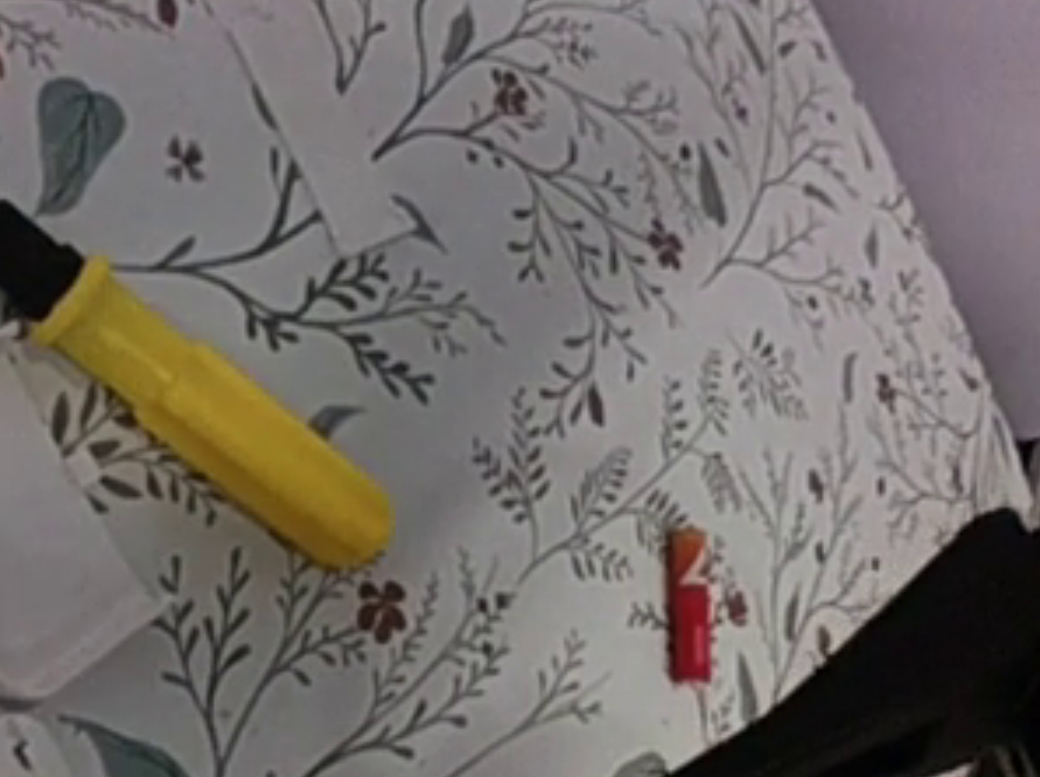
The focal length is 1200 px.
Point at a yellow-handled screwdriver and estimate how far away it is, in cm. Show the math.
Pixel: (229, 428)
Edge pixels: (37, 342), (103, 260)
Size in the image = √((103 − 37)² + (342 − 260)²) = 105 px
Actual size ≈ 1.8 cm
Depth = focal length × actual size / size in the image = 1200 × 1.8 / 105 = 20.6 cm
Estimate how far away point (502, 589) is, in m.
0.28
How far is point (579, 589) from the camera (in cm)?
29.8
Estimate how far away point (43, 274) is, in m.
0.19
